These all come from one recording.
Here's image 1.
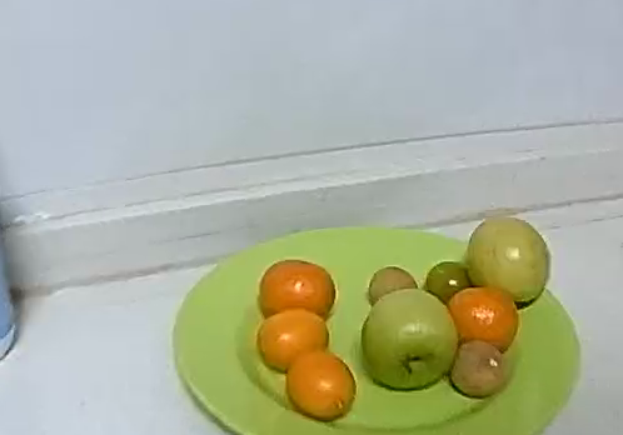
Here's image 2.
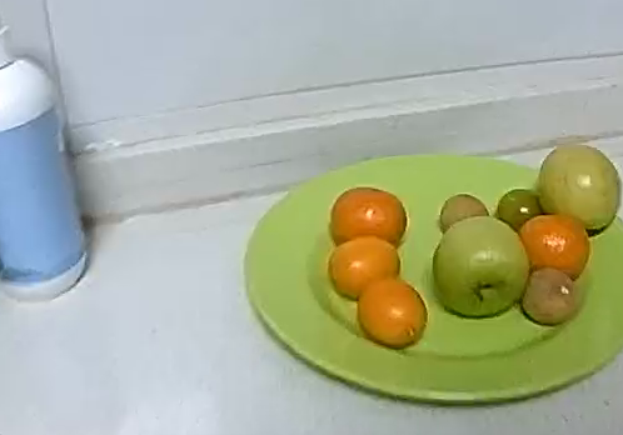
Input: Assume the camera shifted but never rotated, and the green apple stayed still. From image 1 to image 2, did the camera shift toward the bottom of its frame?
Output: yes
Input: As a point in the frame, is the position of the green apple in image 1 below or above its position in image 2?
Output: below
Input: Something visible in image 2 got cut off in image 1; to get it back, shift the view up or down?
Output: down
